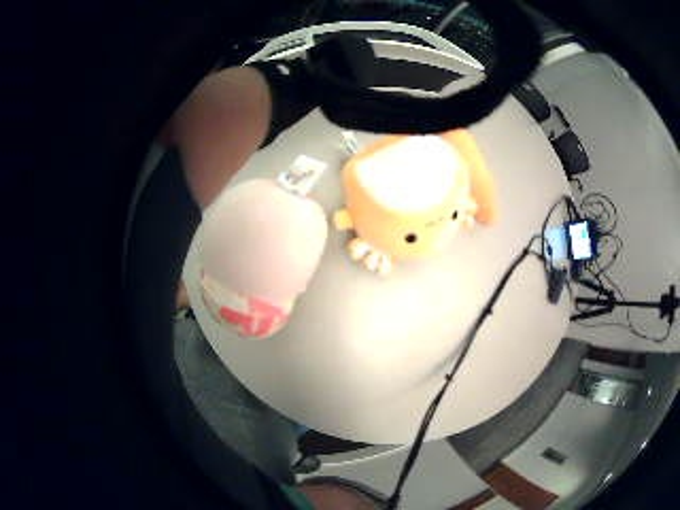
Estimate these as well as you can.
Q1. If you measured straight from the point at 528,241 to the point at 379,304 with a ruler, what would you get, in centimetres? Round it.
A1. I get 32 centimetres.

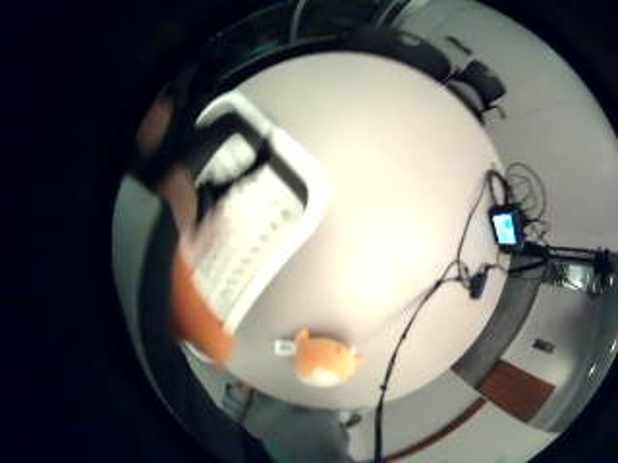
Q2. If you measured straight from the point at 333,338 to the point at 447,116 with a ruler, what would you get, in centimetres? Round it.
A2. I get 66 centimetres.

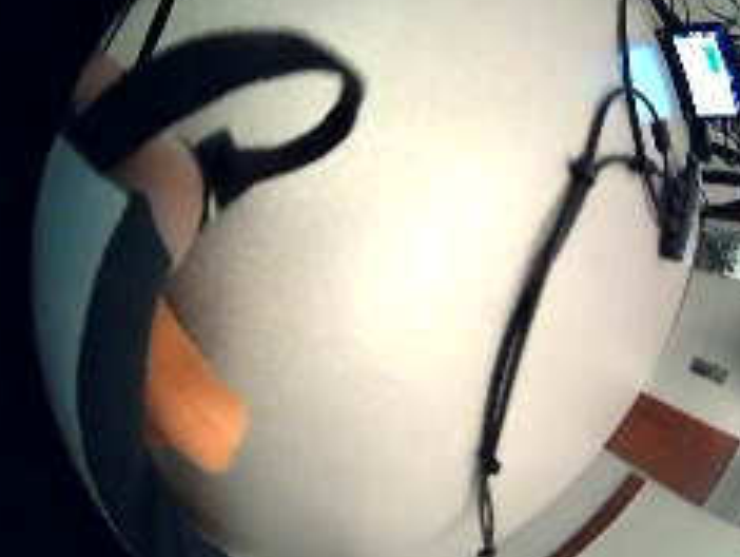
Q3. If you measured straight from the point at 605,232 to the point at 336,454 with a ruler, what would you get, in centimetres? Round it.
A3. I get 19 centimetres.

